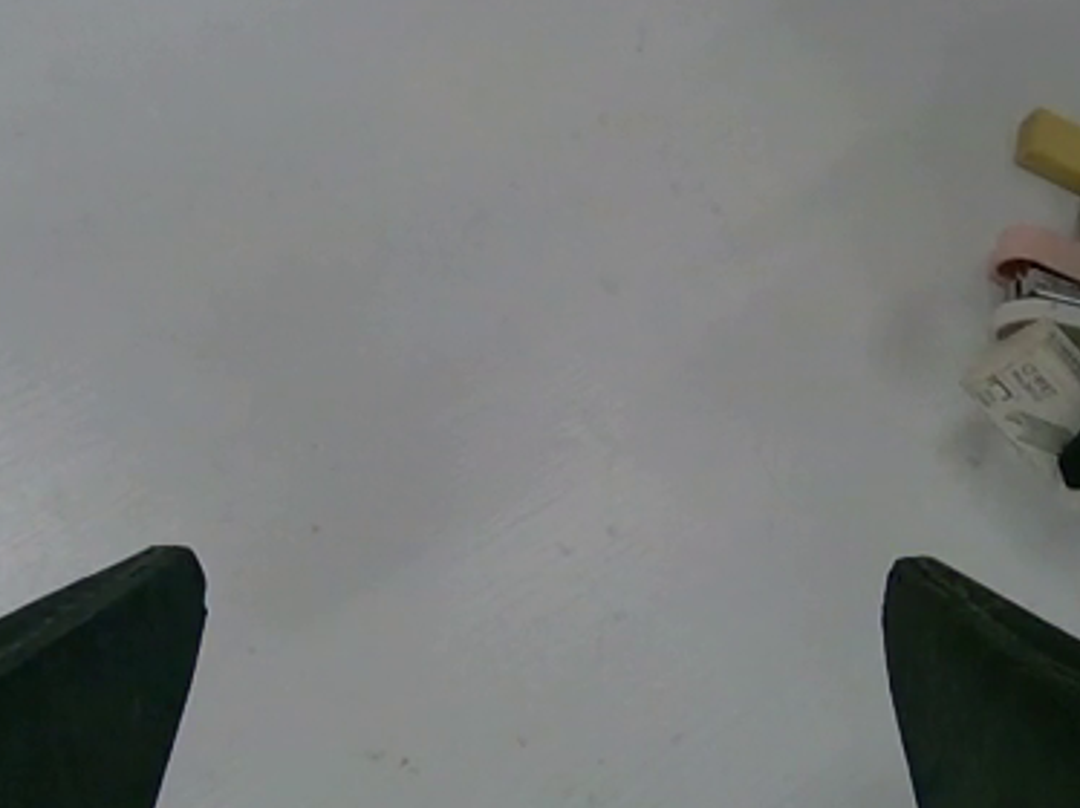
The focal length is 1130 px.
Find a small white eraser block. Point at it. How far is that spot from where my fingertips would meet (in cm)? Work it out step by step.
Where the fingertips would meet: at (535, 573), depth ≈ 14.9 cm
Small white eraser block: at (1035, 382), depth ≈ 38.6 cm
Forward = object depth − fingertip depth = 38.6 − 14.9 = 23.7 cm
Right of the fingertips ≈ 16.3 cm
Down from the fingertips ≈ -3.9 cm
Total distance = √(forward² + right² + down²) = √(23.7² + 16.3² + (-3.9)²) = 29.0 cm
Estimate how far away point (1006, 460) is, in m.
0.409
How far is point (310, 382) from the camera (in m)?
0.349
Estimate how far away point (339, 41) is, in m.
0.384
